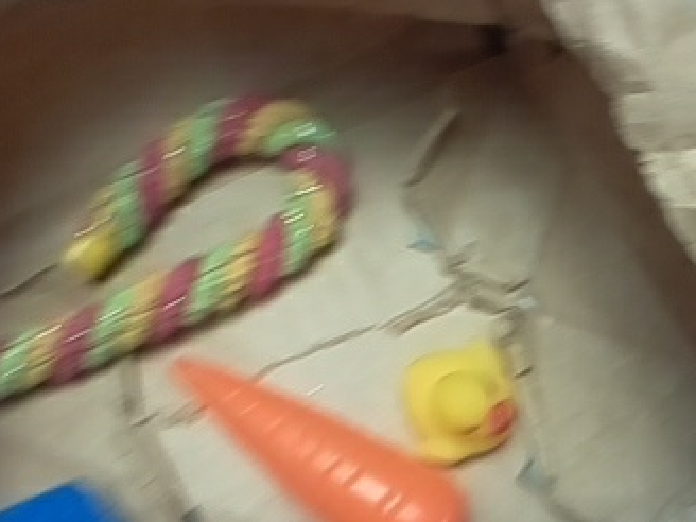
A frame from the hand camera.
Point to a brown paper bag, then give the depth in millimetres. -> <650, 79>, 125 millimeters
